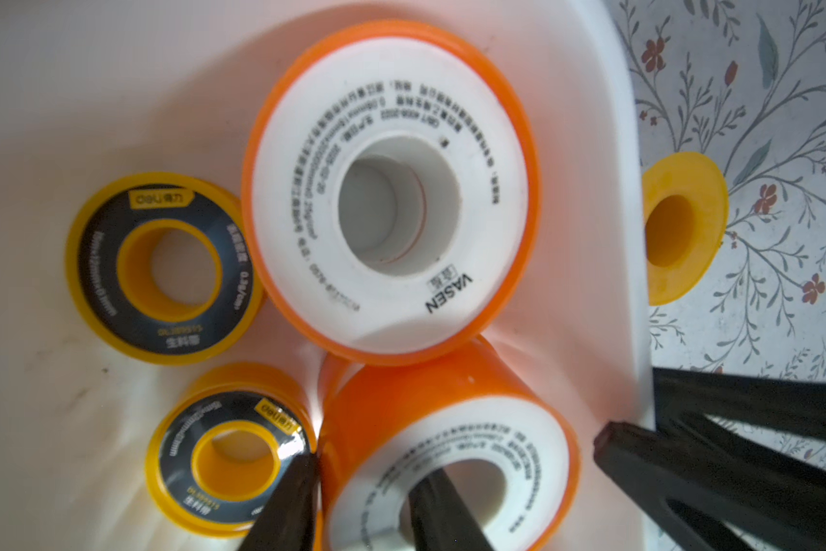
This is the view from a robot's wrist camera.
**Question:** how far in front of the tool tip is the yellow-and-black spools at (162, 266), along the approach
Roughly is fine.
**Answer:** about 0.03 metres

**Question:** sideways and vertical correction to aim the gripper at the yellow-and-black spools at (162, 266)? Roughly is fine.
**Answer:** left: 0.07 metres and up: 0.05 metres

